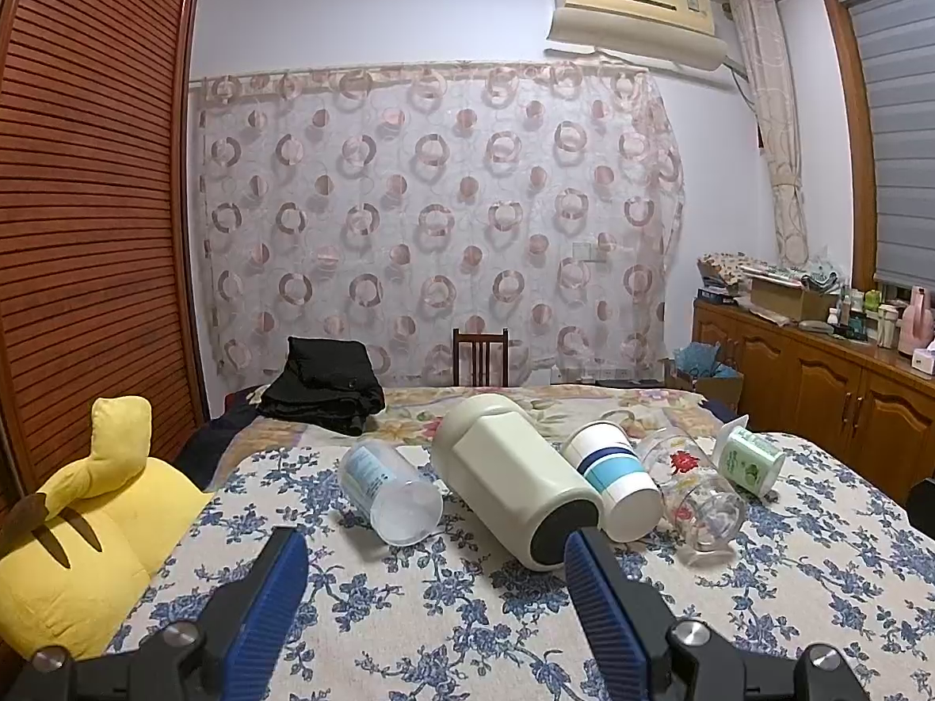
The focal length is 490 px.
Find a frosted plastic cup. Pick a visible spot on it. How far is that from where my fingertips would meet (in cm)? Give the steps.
Where the fingertips would meet: at (439, 537), depth ≈ 13.1 cm
Frosted plastic cup: at (387, 490), depth ≈ 33.4 cm
Forward = object depth - fingertip depth = 33.4 - 13.1 = 20.3 cm
Right of the fingertips ≈ -3.6 cm
Down from the fingertips ≈ 2.0 cm
Distance = sqrt(forward^2 + right^2 + down^2) = sqrt(20.3^2 + (-3.6)^2 + 2.0^2) = 20.7 cm
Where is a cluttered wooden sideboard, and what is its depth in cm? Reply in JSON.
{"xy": [810, 379], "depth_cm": 134.2}
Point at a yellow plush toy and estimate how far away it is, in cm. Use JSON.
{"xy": [75, 554], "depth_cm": 44.3}
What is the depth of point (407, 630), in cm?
26.6
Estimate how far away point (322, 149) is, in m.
1.867
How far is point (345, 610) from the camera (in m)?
0.281
